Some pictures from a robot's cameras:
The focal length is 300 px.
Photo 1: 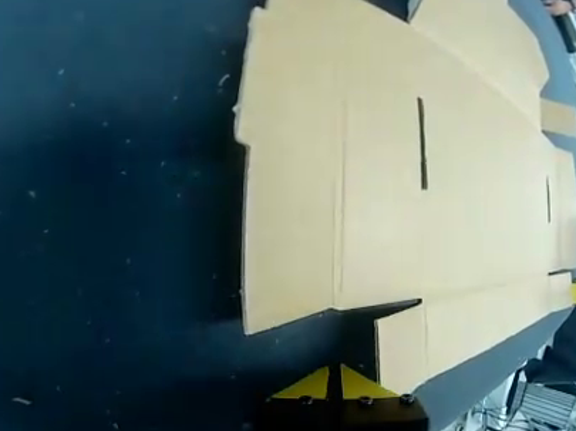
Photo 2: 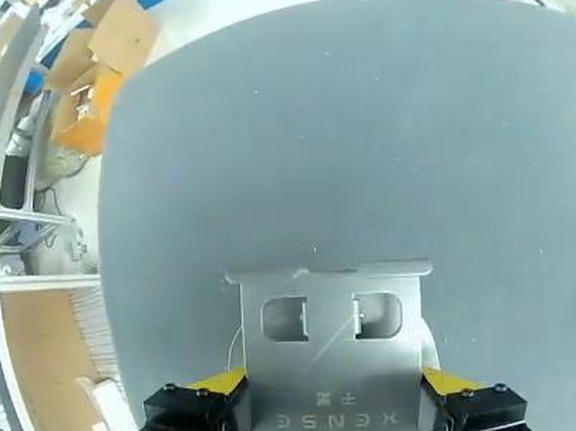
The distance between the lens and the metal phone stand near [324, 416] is 3 inches.
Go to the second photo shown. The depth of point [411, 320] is 4 inches.
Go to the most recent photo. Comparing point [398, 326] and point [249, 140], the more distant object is point [249, 140].
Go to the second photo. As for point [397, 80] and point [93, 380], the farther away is point [93, 380].
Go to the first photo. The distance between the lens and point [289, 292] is 3 inches.
